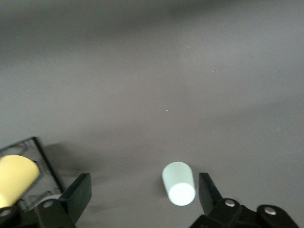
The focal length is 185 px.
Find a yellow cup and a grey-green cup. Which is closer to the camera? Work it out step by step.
Yellow cup: at (16, 176), depth ≈ 33.9 cm
Grey-green cup: at (178, 182), depth ≈ 39.1 cm
Comparison: 33.9 < 39.1
Closer to the camera: yellow cup
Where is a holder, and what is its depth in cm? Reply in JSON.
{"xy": [40, 154], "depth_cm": 44.5}
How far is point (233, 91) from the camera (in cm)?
43.5
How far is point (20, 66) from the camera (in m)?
0.405
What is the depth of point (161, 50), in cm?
40.8
